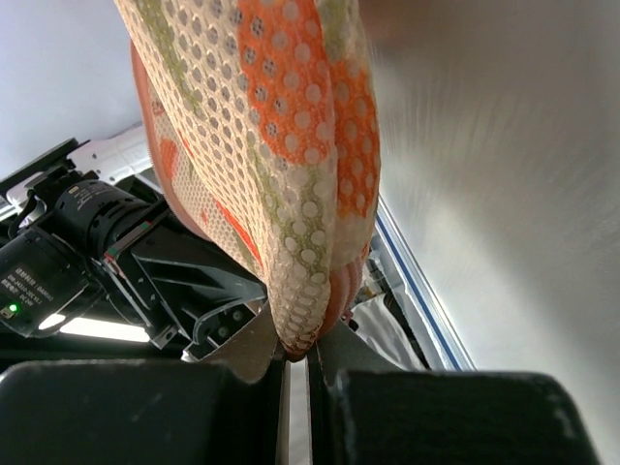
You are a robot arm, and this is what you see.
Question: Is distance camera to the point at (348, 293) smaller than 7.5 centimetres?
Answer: no

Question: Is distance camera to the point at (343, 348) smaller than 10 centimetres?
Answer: yes

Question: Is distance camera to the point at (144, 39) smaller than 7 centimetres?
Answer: no

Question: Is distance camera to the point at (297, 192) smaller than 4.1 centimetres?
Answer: no

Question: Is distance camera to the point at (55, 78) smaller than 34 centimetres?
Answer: no

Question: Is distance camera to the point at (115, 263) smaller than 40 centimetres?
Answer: yes

